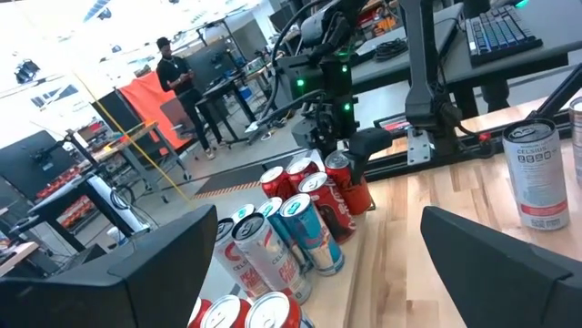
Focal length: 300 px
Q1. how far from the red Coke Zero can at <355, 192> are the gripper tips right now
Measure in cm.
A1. 44.2

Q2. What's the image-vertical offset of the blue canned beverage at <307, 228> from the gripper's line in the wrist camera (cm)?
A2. 18.1 down

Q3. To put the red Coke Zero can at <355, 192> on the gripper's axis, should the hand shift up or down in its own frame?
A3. down

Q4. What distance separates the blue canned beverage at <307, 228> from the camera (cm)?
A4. 44.0

